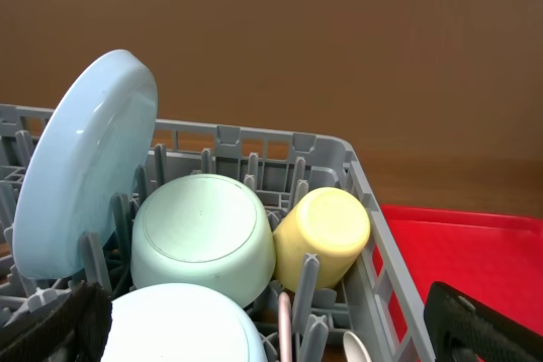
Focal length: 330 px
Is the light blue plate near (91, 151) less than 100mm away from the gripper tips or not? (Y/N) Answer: N
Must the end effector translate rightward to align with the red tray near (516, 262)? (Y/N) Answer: Y
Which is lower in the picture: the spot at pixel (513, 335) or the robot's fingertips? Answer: the spot at pixel (513, 335)
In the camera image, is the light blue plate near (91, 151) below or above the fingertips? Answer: above
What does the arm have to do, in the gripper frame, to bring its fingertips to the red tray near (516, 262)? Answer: right by 286mm / down by 175mm / forward by 227mm
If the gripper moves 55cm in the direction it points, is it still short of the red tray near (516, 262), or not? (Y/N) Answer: N
